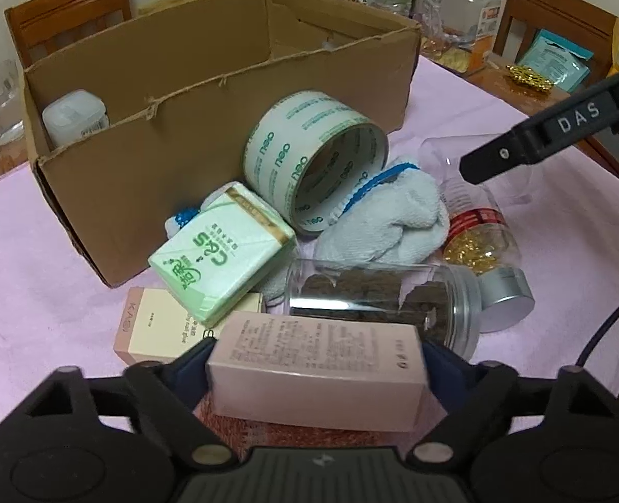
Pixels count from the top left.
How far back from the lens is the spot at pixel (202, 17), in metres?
Maybe 0.337 metres.
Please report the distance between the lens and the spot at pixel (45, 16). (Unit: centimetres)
Roughly 70.9 centimetres.
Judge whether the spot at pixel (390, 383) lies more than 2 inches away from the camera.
Yes
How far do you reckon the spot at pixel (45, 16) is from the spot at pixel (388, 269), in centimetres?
Somewhere around 115.7 centimetres.
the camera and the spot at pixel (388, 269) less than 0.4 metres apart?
Yes
